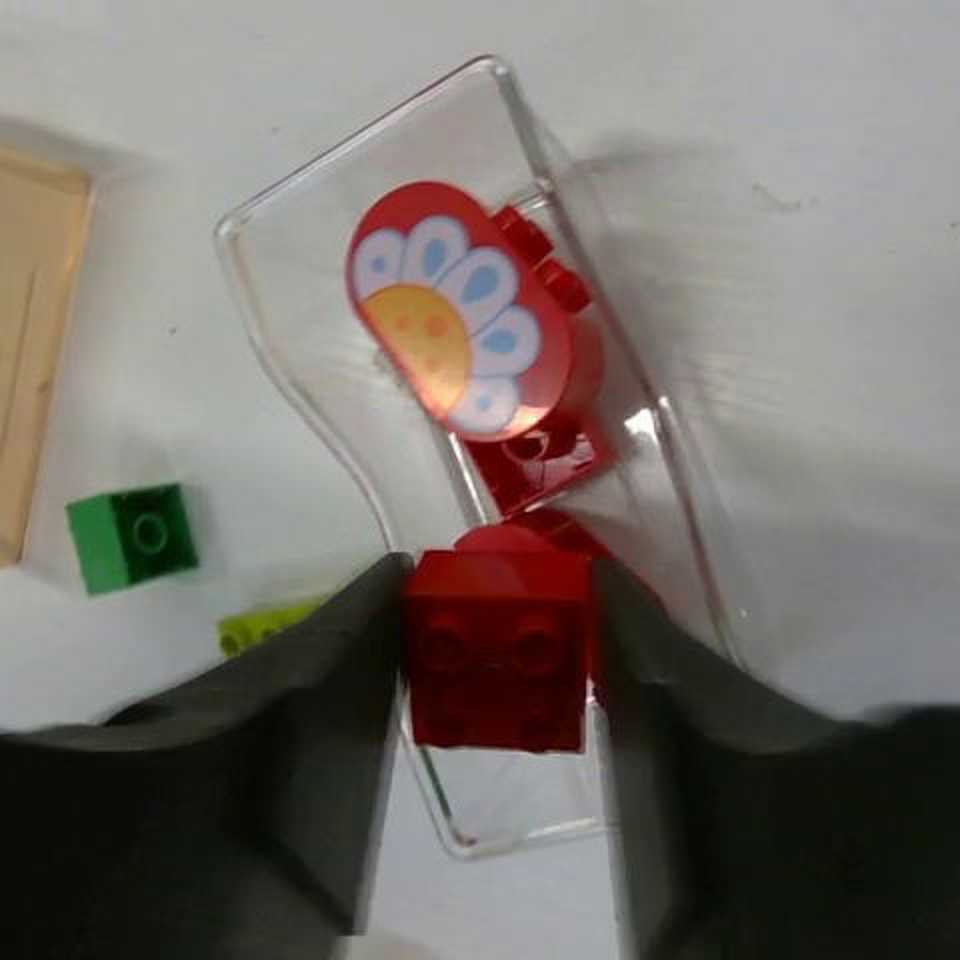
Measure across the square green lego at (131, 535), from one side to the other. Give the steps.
Physical size ≈ 2.9 cm
Edge pixels: (121, 493), (143, 580)
Size in the image = √((143 - 121)² + (580 - 493)²) = 90 px
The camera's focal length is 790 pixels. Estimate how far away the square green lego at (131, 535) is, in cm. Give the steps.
Distance = focal length × physical size / size in the image = 790 × 2.9 / 90 = 25.5 cm
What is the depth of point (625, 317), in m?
0.218
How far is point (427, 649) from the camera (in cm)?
12.9
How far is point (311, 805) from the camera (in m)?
0.082
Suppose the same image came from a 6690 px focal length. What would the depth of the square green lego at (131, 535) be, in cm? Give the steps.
Distance = focal length × physical size / size in the image = 6690 × 2.9 / 90 = 215.6 cm
